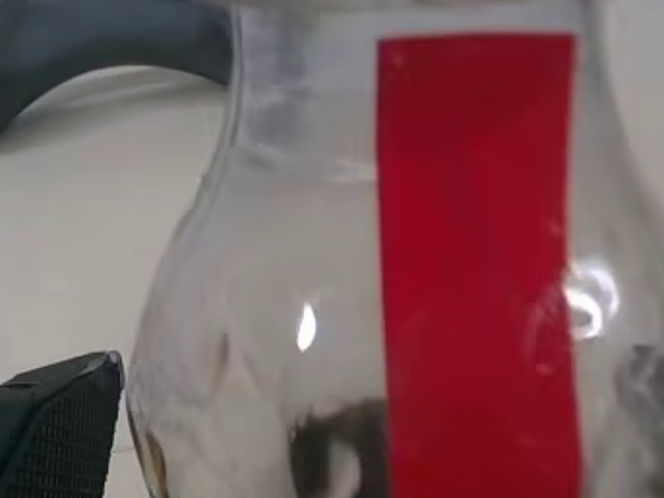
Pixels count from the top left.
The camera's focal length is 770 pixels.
Of the two, the surface at <64, 450> and the surface at <93, 35>, which is closest to the camera?

The surface at <64, 450>.

Which one's nearer, the surface at <136, 59> or the surface at <49, 417>?

The surface at <49, 417>.

Looking at this photo, what's the depth of the surface at <41, 415>? (Unit: cm)

7.3 cm.

What's the depth to the surface at <0, 493>? (Unit: cm)

6.3 cm.

If you measured straight from the surface at <0, 493> to the surface at <41, 415> with a ruler, what would you get? (Unit: cm)

1.1 cm.

What's the as-the-crow-flies distance from the surface at <64, 450> to the surface at <93, 35>? (Unit: cm)

40.0 cm.

